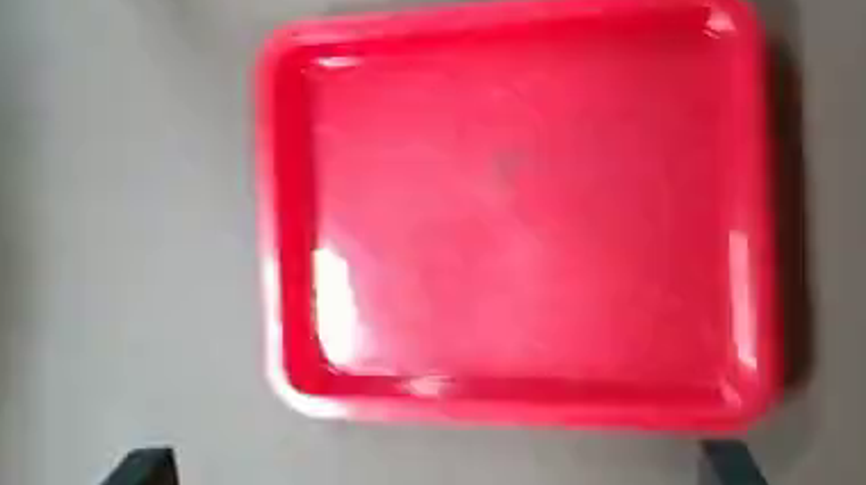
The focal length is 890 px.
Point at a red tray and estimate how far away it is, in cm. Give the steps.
Pixel: (516, 194)
Opposite edges: (263, 229), (768, 204)
Apparent size = √((768 − 263)² + (229 − 204)²) = 506 px
Physical size ≈ 32.9 cm
Depth = focal length × physical size ÷ apparent size = 890 × 32.9 ÷ 506 = 57.9 cm
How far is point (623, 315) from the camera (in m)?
0.557
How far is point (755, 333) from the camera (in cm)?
50.6
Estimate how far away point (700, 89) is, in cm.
54.4
